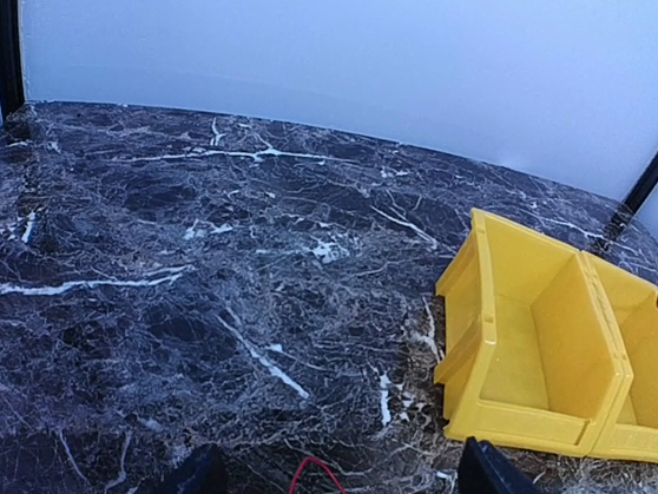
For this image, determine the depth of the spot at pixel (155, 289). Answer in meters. 0.279m.
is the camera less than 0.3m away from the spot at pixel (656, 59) Nope.
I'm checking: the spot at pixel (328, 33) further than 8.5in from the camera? Yep.
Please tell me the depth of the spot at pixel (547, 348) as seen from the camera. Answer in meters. 0.313m.
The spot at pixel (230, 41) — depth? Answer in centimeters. 46.8cm.
